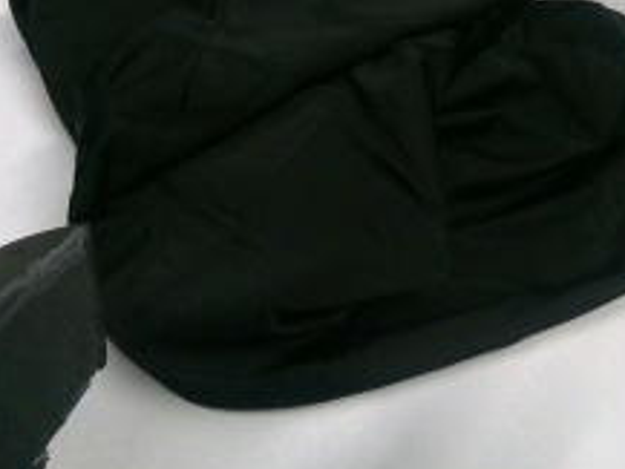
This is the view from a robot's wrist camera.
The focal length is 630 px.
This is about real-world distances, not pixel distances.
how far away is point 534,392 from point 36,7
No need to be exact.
The distance of point 36,7 from point 534,392 is about 10 in.
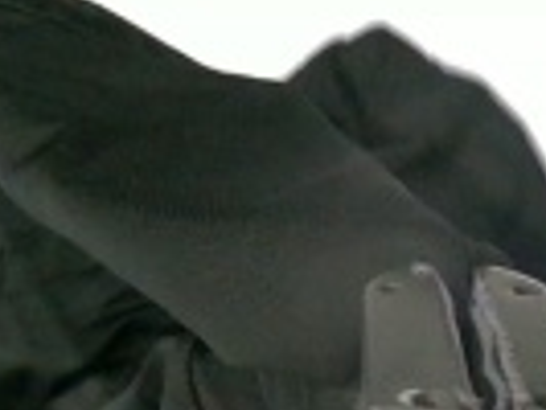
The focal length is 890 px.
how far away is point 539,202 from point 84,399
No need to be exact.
The distance of point 84,399 from point 539,202 is about 6 in.
